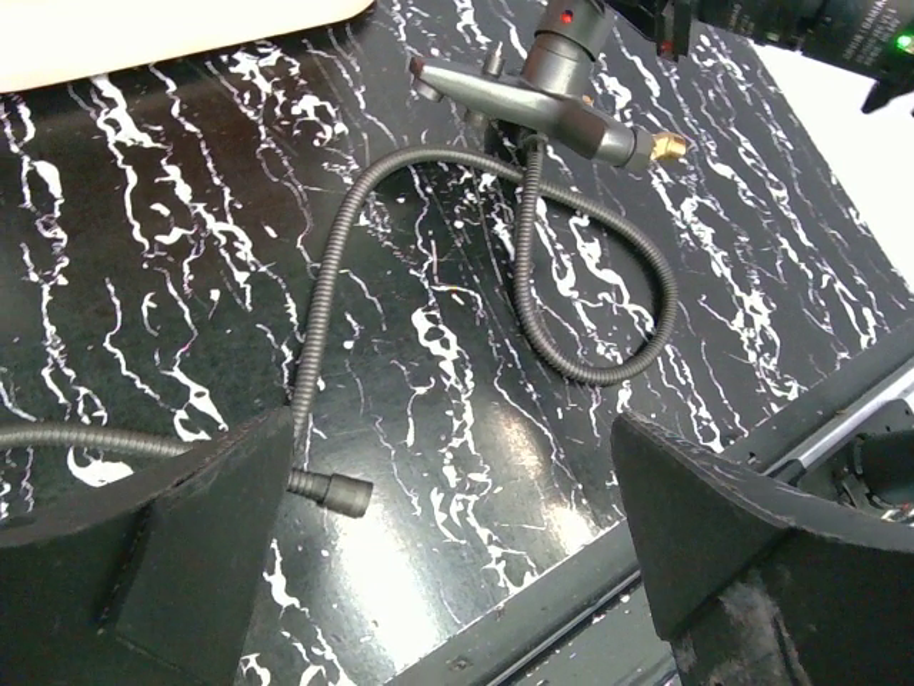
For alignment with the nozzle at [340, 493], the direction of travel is left.
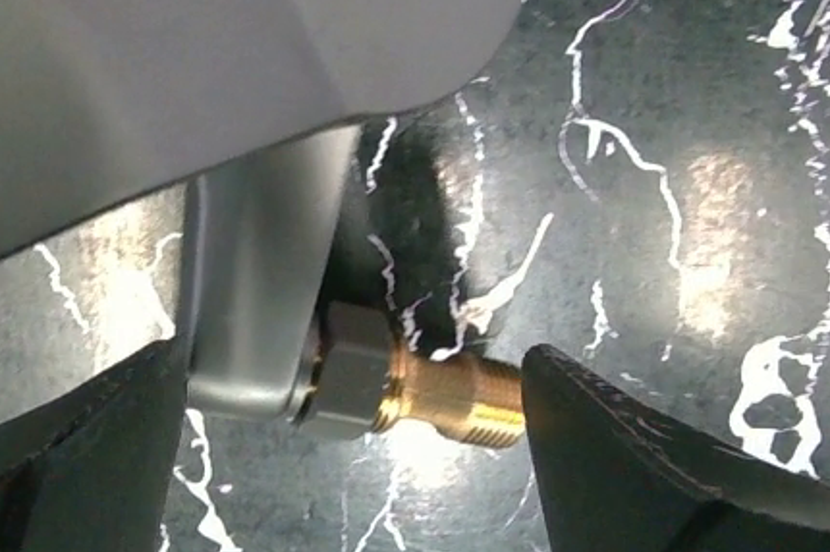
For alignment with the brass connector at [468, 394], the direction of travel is right.
